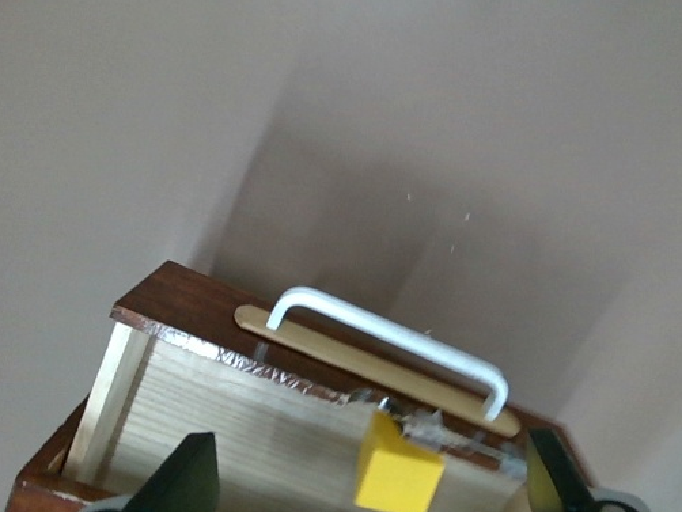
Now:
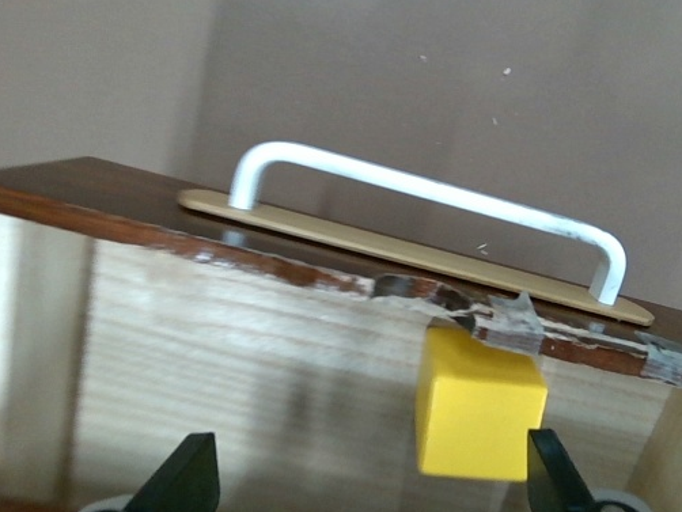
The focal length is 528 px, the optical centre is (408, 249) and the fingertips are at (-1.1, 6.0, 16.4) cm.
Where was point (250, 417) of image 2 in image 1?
[245, 445]
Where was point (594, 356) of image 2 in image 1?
[471, 457]
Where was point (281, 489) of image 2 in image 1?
[258, 496]
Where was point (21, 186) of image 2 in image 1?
[146, 311]
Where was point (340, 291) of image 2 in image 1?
[328, 401]
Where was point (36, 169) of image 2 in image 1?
[147, 286]
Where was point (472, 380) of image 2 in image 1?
[397, 454]
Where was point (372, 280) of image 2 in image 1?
[348, 395]
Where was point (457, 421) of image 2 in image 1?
[384, 477]
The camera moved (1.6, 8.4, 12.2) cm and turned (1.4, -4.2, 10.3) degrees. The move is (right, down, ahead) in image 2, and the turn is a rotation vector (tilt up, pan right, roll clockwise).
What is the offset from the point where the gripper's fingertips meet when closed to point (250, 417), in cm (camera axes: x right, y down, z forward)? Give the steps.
Match in image 1: (245, 445)
Lens distortion: small
Without the rotation = (245, 445) rotated by (-1.4, 4.2, -10.3) degrees = (323, 479)
Parallax in x = 323 − 250 = 73 px
Pixels from centre = 323 − 408 = -85 px
Depth = (focal length × move right − pixels from centre × move ahead) ÷ parallax = (528 × 1.6 − (-85) × 12.2) ÷ 73 = (844.8 − (-1037)) ÷ 73 = 1881.8 ÷ 73 = 25.8 cm
Right of the camera = (x − centre x) × depth ÷ focal length = (250 − 408) × 25.8 ÷ 528 = -7.7 cm
Down from the camera = (y − centre y) × depth ÷ focal length = (417 − 249) × 25.8 ÷ 528 = 8.2 cm
Offset = (right, down, depth) − fingertips = (-7.7, 8.2, 25.8) − (-1.1, 6.0, 16.4) = (-6.6, 2.2, 9.4) cm
Between the fingers? no
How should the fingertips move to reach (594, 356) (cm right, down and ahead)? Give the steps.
Match in image 1: (471, 457)
Lens distortion: small
Without the rotation = (471, 457) rotated by (-1.4, 4.2, -10.3) degrees = (550, 457)
Parallax in y = 457 − 356 = 101 px
Pixels from centre = 457 − 249 = 208 px
Depth = (focal length × move down − pixels from centre × move ahead) ÷ parallax = (528 × 8.4 − 208 × 12.2) ÷ 101 = (4435.2 − 2537.6) ÷ 101 = 1897.6 ÷ 101 = 18.8 cm
Right of the camera = (x − centre x) × depth ÷ focal length = (594 − 408) × 18.8 ÷ 528 = 6.6 cm
Down from the camera = (y − centre y) × depth ÷ focal length = (356 − 249) × 18.8 ÷ 528 = 3.8 cm
Offset = (right, down, depth) − fingertips = (6.6, 3.8, 18.8) − (-1.1, 6.0, 16.4) = (7.7, -2.2, 2.4) cm
Between the fingers? no
